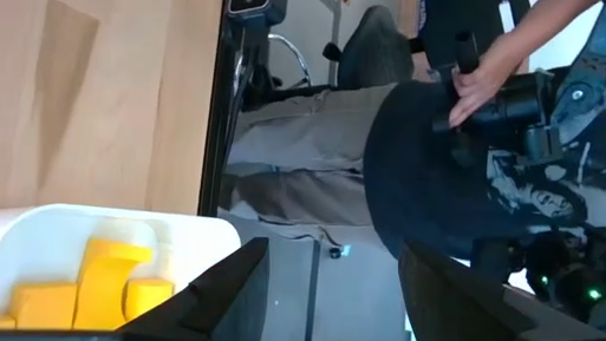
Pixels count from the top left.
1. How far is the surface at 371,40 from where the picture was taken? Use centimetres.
113 centimetres
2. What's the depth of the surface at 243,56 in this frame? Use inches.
15 inches
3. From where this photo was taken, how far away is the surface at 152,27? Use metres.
0.30 metres
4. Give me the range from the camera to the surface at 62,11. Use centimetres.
25 centimetres
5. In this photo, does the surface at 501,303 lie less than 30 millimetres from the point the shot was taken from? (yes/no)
no
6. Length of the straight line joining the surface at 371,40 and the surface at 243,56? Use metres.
0.85 metres
